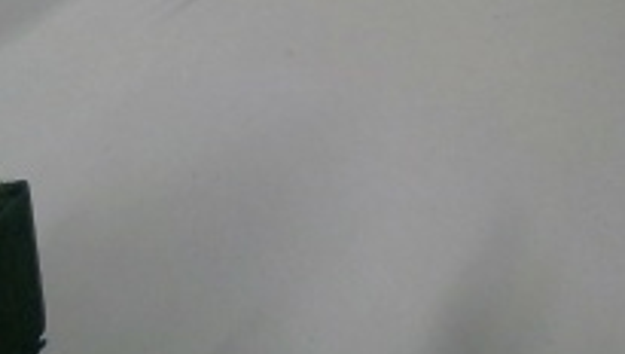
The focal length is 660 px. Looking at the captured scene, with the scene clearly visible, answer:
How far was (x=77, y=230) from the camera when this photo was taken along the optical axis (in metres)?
0.15

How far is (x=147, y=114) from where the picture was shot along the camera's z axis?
6.72 inches

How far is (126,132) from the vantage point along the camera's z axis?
16.6cm

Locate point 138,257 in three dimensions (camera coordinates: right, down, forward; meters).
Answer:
(-0.038, 0.018, 0.146)

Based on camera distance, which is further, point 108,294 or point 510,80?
point 510,80

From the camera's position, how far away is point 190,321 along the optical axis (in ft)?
0.46

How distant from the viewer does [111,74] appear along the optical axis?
0.581 feet

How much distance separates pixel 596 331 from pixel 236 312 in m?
0.08

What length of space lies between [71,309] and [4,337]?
2.50 inches

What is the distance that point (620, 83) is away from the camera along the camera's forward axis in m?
0.21

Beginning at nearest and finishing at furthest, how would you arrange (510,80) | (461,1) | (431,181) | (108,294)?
(108,294) < (431,181) < (510,80) < (461,1)

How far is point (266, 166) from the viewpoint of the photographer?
16.6cm

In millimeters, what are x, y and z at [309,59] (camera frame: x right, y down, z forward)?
(-1, -34, 192)

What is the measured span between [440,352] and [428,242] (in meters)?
0.03

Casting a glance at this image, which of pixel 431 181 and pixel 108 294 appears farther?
pixel 431 181

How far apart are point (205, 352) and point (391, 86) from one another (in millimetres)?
94

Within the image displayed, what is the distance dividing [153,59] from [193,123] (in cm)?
2.6

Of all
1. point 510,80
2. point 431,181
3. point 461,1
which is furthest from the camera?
point 461,1

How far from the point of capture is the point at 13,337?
0.08 m

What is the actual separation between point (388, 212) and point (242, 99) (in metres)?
0.05

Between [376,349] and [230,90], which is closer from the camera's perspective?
[376,349]

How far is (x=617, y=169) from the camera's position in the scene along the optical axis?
18.3cm

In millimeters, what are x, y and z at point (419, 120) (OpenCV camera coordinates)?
(29, -16, 184)
